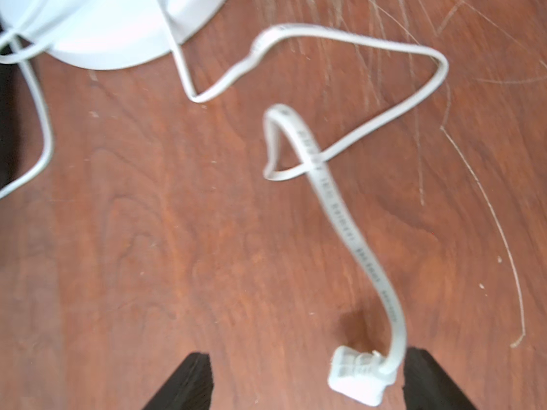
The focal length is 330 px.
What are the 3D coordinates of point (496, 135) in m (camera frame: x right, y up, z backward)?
(0.124, 0.036, -0.167)

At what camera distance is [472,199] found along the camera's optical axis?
16.8 centimetres

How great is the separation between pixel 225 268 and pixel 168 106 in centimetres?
11.2

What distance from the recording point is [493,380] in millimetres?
158

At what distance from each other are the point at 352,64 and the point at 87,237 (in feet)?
0.684

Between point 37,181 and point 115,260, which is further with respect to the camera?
point 37,181

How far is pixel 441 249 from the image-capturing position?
17.1 cm

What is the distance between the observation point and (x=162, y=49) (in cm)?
23.5

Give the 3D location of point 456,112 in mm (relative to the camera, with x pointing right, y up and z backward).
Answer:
(106, 50, -174)

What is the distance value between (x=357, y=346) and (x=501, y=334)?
0.074 m

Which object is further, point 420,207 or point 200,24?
point 200,24

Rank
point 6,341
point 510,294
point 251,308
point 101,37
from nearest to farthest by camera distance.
1. point 510,294
2. point 251,308
3. point 101,37
4. point 6,341

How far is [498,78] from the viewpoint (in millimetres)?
169

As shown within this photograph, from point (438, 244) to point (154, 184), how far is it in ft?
0.598

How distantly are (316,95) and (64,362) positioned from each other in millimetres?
231

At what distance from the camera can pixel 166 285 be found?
22.1cm

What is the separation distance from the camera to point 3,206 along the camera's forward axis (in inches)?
10.65

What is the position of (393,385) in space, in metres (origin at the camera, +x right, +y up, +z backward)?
(0.064, -0.089, -0.173)

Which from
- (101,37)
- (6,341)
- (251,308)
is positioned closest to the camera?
(251,308)

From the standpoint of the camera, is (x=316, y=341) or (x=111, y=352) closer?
(x=316, y=341)

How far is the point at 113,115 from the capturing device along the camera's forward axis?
24.8 centimetres

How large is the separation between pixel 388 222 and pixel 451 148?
0.173ft

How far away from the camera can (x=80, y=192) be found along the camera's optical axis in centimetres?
25.0
